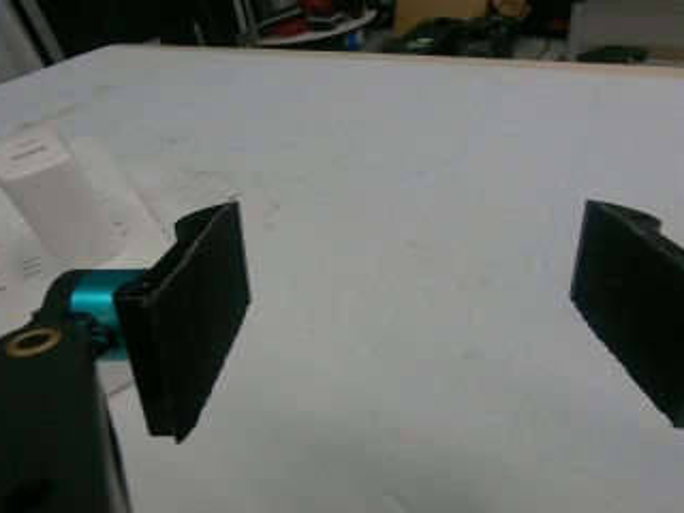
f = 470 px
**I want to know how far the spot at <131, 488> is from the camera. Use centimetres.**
The camera is 15.9 centimetres from the spot at <131, 488>.

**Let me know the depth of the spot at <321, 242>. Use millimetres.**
250 millimetres from the camera.

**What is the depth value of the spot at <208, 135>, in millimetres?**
382 millimetres, roughly.

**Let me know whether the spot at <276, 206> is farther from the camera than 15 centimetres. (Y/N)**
Y

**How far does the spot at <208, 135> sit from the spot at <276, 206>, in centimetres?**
Close to 13.6 centimetres.

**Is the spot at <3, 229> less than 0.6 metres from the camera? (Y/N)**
Y

